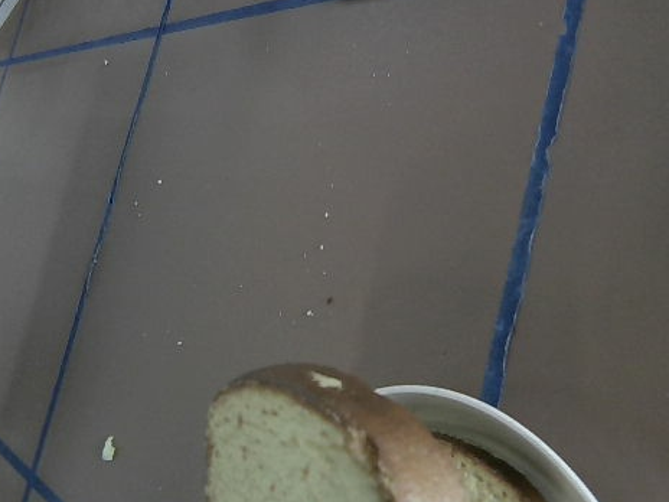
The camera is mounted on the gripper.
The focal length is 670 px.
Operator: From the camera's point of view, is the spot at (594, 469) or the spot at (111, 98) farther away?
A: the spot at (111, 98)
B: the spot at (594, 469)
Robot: A: the spot at (111, 98)
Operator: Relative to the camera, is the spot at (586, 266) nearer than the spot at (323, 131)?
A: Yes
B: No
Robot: A: Yes
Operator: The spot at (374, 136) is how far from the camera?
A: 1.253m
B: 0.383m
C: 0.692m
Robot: B: 0.383m
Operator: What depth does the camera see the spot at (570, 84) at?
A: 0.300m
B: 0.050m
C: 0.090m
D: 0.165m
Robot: A: 0.300m
